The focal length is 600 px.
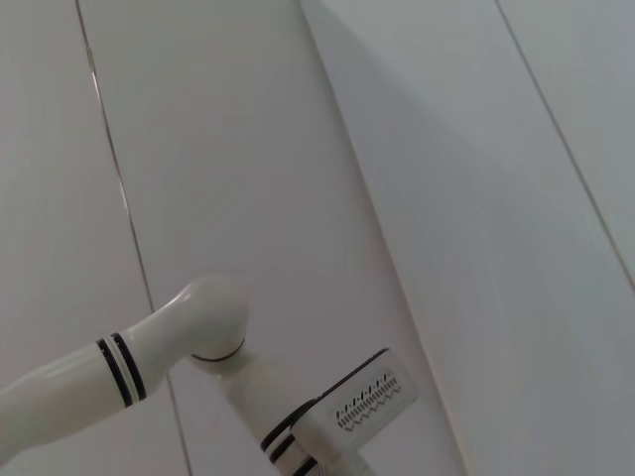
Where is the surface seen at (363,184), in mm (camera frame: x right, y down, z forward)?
(64, -88, 972)

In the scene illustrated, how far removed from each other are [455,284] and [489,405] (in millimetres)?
153

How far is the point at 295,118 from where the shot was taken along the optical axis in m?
0.990

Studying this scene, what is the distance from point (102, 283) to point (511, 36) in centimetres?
63.2

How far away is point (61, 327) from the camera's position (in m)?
0.841

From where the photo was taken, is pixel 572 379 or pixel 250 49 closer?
pixel 572 379

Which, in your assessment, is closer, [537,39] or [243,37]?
[537,39]

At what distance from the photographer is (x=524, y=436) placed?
2.283 feet

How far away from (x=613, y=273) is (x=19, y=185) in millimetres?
788

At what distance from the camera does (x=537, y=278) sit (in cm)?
65.8

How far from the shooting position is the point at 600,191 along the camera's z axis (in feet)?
1.913

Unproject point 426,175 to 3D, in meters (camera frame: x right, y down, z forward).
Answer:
(0.137, -0.087, 0.806)

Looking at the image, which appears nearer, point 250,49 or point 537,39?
point 537,39

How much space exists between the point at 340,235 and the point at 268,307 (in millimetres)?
164

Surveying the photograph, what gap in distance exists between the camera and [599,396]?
605 mm

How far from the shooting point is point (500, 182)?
2.262 feet

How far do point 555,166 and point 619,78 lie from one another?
4.11 inches

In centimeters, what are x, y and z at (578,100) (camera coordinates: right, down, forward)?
(24.9, -13.6, 59.3)

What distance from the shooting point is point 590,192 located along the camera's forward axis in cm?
59.4

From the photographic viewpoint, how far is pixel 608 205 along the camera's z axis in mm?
577

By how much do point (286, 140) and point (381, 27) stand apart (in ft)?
0.771
